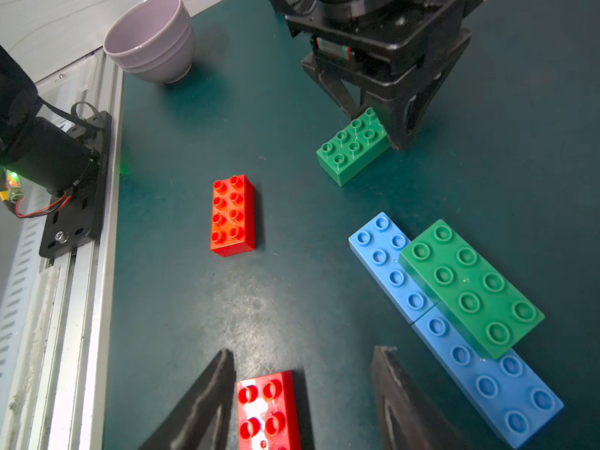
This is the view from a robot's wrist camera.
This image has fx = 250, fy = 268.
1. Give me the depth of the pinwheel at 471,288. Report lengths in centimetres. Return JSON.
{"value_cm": 14.0}
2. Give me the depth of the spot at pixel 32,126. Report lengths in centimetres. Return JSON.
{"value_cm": 24.2}
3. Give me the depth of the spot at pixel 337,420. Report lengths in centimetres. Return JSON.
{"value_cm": 16.1}
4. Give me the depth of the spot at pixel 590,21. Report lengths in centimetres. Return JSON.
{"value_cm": 24.3}
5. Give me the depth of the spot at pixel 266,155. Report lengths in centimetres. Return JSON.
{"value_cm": 26.5}
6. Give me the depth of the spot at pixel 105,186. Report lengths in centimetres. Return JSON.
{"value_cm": 30.4}
